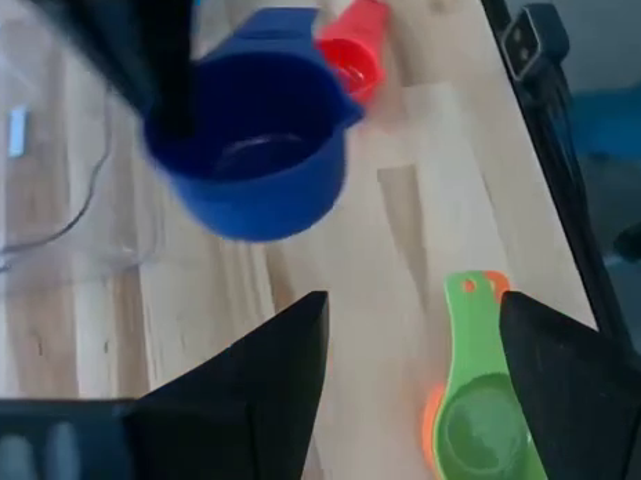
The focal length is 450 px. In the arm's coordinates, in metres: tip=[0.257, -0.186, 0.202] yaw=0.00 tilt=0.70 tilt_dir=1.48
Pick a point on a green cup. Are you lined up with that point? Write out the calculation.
Green cup: at (480, 396)
Where the gripper would land, going straight down: (373, 367)
Offset right in the image ≈ 0.062 m
Offset up in the image ≈ -0.019 m
Image right, in the arm's axes = (cos(yaw), sin(yaw)) = (cos(0.00), sin(0.00)) = (1.000, 0.000)
Image up, in the arm's axes = (-sin(yaw), cos(yaw)) = (0.000, 1.000)
Move = offset right * image right + offset up * image up = 0.062 * (1.000, 0.000) + (-0.019) * (0.000, 1.000) = (0.062, -0.019) m
Target = tip + move = (0.257, -0.186) + (0.062, -0.019) = (0.319, -0.205) m
Distance to move = sqrt(0.062^2 + (-0.019)^2) = 0.065 m
Lined up (within 0.02 m)? 0.065 >= 0.02, so no
